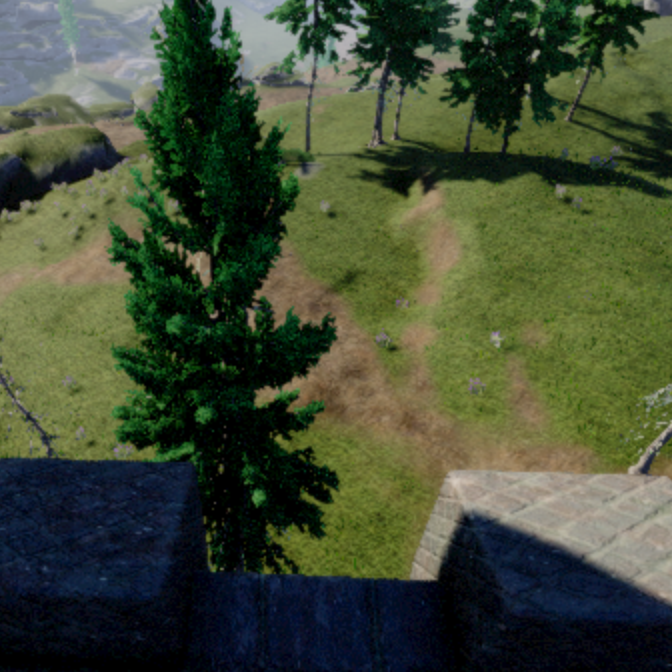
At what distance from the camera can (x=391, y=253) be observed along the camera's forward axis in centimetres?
3192

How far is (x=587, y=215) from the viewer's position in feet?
103

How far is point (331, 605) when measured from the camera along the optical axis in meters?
3.91

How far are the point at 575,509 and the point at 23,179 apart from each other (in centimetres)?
4130

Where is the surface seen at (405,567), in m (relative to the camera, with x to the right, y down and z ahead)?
(1.85, 6.43, 17.52)

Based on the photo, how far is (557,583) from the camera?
10.5ft

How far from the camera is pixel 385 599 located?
13.1 feet

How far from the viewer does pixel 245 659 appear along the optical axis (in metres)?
3.58

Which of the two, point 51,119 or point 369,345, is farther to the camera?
point 51,119

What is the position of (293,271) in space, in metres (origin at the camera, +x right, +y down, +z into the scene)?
(-2.20, -2.81, 30.44)

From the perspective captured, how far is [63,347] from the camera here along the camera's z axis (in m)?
26.6

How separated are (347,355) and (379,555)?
9.19m

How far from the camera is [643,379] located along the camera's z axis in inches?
929

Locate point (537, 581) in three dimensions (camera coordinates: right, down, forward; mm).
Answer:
(965, 1218, 3210)

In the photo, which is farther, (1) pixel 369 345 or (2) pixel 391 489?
(1) pixel 369 345

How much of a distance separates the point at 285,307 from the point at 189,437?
58.4 ft

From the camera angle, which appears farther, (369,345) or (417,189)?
(417,189)

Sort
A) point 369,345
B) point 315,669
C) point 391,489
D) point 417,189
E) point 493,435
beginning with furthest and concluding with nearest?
point 417,189, point 369,345, point 493,435, point 391,489, point 315,669

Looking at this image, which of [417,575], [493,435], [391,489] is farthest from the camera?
[493,435]

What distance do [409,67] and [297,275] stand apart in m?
13.0

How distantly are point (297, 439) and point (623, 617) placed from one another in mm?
18957

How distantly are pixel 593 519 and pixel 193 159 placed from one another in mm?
6204

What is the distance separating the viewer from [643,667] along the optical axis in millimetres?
3401
